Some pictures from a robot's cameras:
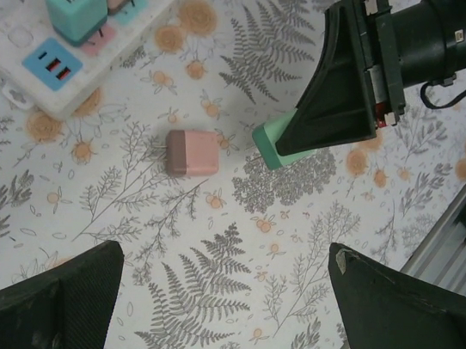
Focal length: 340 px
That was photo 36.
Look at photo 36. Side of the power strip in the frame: left.
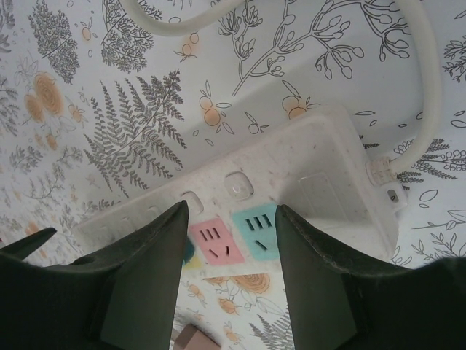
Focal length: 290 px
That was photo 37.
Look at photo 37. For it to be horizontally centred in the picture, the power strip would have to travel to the left.
